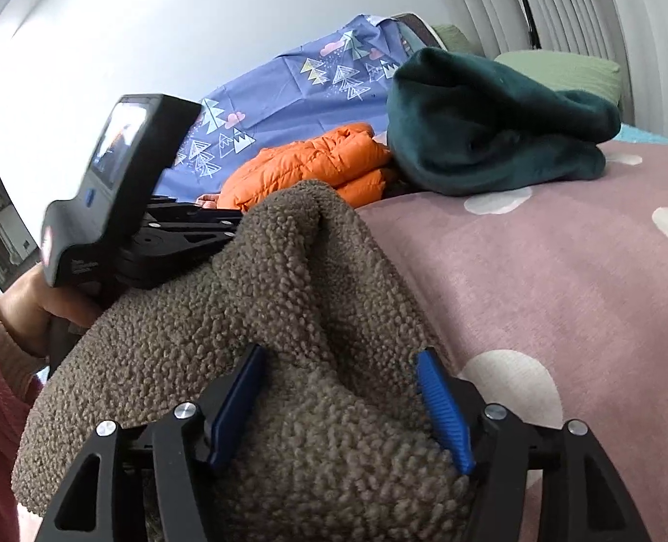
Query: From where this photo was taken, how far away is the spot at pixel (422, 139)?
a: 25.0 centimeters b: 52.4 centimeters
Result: a
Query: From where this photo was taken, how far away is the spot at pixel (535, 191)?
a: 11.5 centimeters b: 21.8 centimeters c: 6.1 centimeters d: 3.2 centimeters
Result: b
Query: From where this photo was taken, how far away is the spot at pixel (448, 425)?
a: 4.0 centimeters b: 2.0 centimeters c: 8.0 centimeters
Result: c
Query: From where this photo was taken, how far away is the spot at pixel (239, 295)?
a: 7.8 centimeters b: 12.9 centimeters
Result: b
